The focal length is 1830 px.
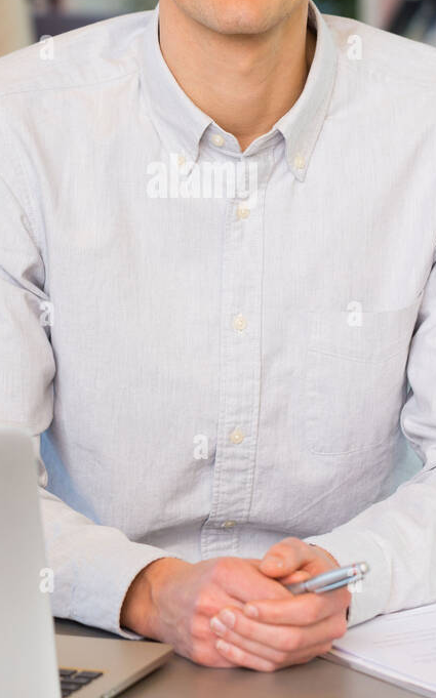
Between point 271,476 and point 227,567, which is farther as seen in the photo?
point 271,476

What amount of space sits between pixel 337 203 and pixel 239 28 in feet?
0.65

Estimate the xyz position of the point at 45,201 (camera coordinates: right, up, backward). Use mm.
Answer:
(-166, 142, -1754)

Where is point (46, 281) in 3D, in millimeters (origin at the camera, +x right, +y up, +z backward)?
(-167, 66, -1776)

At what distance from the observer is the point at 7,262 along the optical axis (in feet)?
5.68

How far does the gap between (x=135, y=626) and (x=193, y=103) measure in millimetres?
568

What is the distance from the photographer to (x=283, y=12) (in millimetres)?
1735

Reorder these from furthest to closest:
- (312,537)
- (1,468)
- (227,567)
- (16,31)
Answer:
(16,31), (312,537), (227,567), (1,468)

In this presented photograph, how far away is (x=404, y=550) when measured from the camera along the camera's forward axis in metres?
1.54

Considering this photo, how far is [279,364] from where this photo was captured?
1.77 metres

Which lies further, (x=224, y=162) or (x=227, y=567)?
(x=224, y=162)

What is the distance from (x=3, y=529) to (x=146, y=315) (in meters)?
0.56

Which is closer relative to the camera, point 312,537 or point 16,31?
point 312,537

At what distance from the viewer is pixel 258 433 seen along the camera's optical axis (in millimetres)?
1765

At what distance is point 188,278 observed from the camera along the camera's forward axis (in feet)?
5.77

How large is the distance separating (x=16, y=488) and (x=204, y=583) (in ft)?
0.90

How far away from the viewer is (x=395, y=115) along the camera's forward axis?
1827 millimetres

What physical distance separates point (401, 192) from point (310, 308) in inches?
5.9

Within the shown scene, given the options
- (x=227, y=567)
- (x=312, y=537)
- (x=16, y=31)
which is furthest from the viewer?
(x=16, y=31)

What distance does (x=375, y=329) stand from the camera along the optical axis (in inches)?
70.0

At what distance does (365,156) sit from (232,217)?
0.50 ft

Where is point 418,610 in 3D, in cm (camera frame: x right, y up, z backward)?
(17, -22, -153)

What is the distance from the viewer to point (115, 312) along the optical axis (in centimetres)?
175
